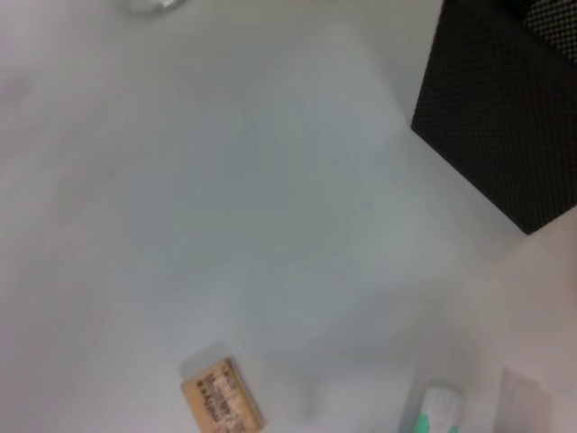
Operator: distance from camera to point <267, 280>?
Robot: Maybe 240 mm.
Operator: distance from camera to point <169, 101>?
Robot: Maybe 268 mm.
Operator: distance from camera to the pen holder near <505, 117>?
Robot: Maybe 180 mm.
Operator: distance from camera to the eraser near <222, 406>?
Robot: Maybe 219 mm.
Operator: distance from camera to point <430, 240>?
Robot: Maybe 237 mm.
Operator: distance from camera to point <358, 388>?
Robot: Maybe 224 mm.
